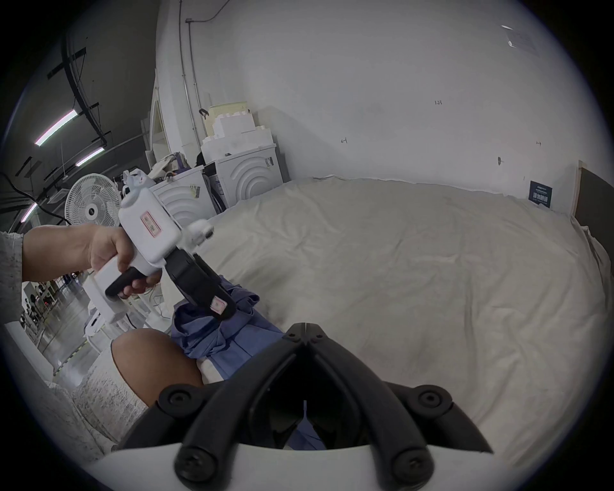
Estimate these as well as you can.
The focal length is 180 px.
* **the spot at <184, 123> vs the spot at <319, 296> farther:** spot at <184, 123>
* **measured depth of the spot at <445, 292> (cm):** 26
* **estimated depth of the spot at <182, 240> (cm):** 20
